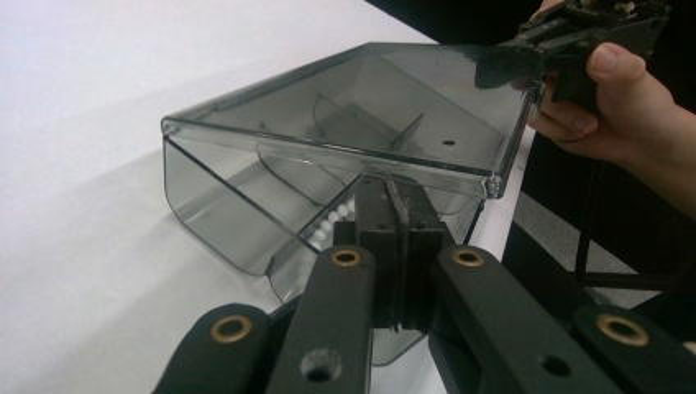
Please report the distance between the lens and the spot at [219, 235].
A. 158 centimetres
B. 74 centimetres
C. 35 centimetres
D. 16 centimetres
D.
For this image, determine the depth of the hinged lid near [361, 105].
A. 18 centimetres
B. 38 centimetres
A.
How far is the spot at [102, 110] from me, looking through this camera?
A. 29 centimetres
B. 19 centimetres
B.
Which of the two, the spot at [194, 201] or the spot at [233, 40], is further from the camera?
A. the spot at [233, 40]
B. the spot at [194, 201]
A.
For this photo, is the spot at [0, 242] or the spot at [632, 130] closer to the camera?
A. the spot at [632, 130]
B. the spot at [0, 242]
B.
